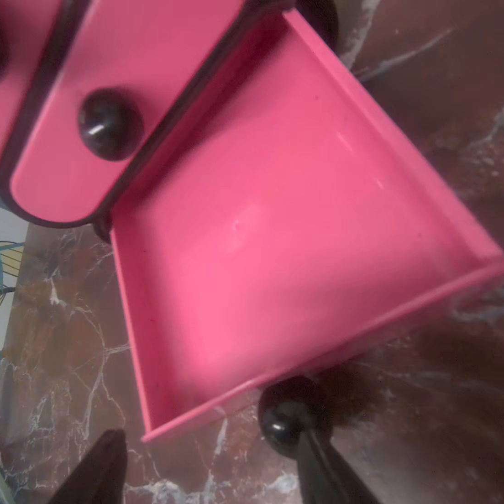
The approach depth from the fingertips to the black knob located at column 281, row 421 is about 2.2 cm.
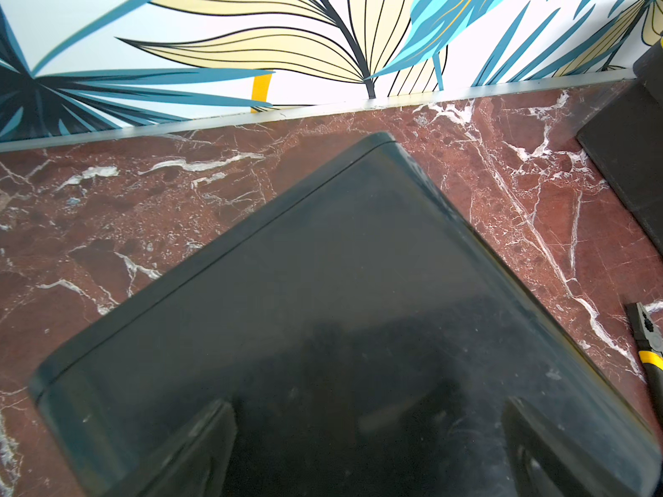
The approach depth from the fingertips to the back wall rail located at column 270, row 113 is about 33.2 cm.
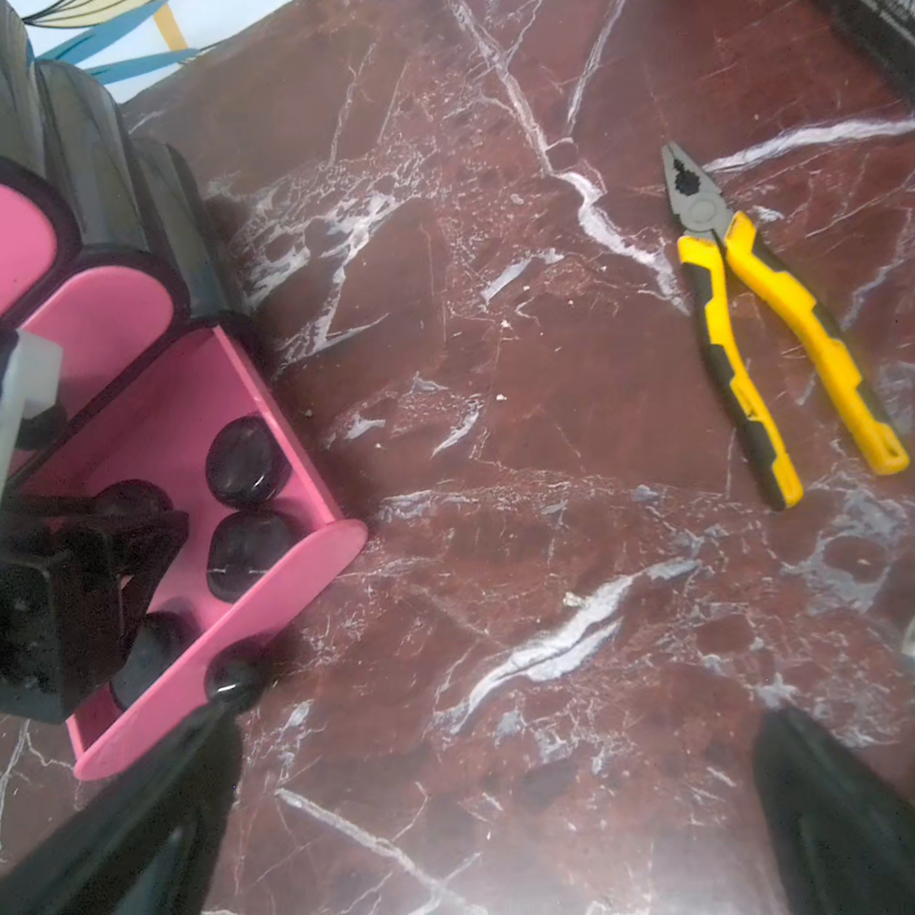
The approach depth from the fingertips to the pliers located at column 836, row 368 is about 14.3 cm.
